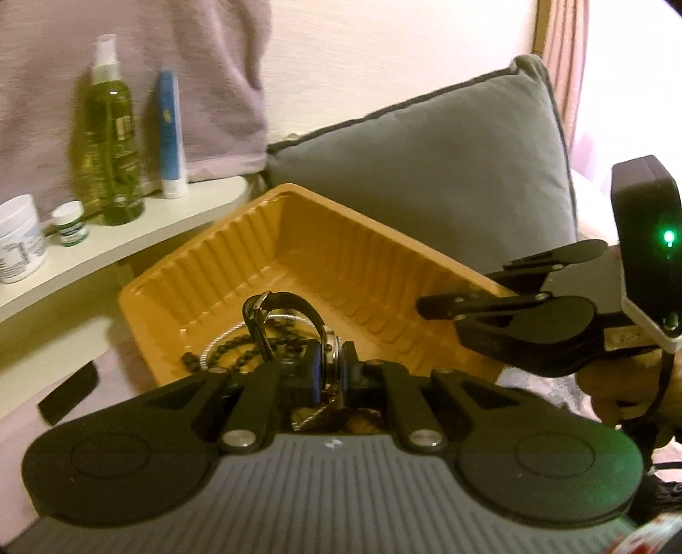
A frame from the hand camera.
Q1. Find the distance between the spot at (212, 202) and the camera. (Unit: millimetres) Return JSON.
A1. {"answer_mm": 299}

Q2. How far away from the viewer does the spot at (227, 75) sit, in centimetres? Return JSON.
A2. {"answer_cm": 29.3}

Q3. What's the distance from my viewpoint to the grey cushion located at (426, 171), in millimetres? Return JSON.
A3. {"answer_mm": 308}

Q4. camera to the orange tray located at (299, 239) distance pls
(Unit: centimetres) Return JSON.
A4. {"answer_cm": 32.8}

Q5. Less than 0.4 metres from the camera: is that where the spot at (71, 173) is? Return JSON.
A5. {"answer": true}

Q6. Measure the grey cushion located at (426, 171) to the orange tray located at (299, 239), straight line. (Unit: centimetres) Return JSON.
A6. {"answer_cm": 14.9}

